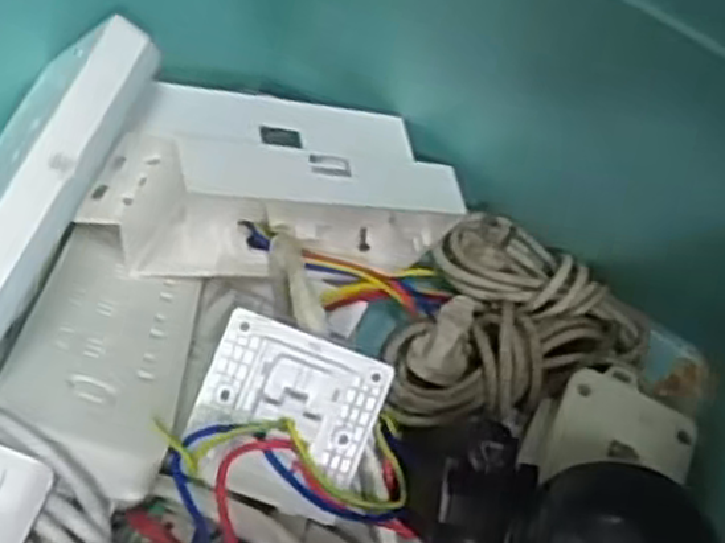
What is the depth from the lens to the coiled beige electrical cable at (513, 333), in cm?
60.9
